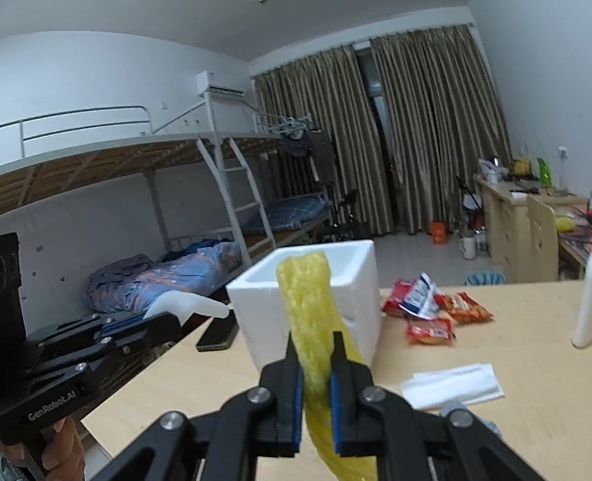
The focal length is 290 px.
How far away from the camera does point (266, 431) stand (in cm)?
6.4

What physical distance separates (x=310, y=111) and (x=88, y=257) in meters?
3.268

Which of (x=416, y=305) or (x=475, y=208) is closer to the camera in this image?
(x=416, y=305)

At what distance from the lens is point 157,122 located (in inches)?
104.05

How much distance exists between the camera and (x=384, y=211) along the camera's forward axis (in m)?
3.701

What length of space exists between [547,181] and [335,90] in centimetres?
285.1

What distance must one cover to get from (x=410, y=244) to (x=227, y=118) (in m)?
2.892

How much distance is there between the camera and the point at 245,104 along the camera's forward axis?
3.824 m

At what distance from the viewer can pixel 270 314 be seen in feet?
1.202

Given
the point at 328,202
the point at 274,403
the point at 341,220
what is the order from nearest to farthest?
the point at 274,403
the point at 341,220
the point at 328,202

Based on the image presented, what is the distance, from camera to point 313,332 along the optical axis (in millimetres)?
90

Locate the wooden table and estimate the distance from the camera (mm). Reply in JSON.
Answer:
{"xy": [524, 438], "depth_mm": 174}

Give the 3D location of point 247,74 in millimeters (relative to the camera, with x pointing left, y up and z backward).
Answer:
(796, 2659, -3977)

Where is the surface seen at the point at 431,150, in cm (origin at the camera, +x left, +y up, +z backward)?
(-164.3, 115.0, -315.0)

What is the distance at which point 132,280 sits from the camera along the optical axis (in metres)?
1.552

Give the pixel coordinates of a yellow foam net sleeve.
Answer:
[310,302]

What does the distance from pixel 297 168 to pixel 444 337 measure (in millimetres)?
3923

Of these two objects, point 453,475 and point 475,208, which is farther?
point 475,208

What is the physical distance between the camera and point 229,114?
361.2 cm
